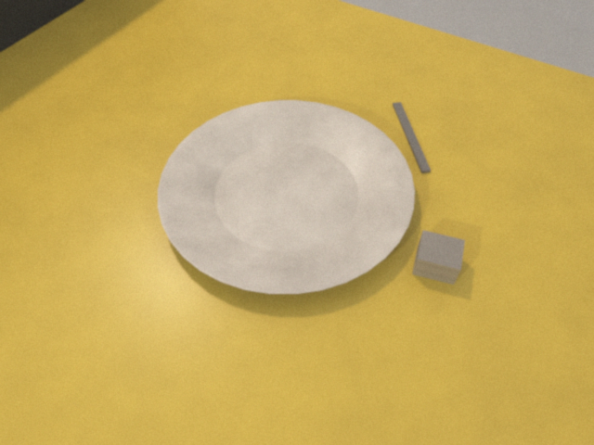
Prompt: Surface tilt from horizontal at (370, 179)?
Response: 17 degrees

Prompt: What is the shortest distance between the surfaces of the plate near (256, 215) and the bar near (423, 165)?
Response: 0.026 m

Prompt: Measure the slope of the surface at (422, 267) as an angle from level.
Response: 90 degrees

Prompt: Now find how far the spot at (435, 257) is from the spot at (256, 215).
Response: 0.184 m

